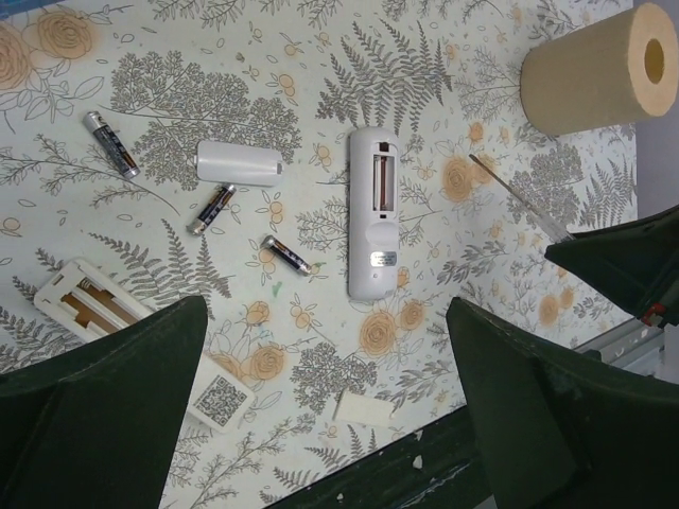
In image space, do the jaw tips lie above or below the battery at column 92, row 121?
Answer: Below.
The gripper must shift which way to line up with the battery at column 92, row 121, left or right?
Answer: Left.
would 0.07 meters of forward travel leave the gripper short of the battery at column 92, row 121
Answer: Yep.
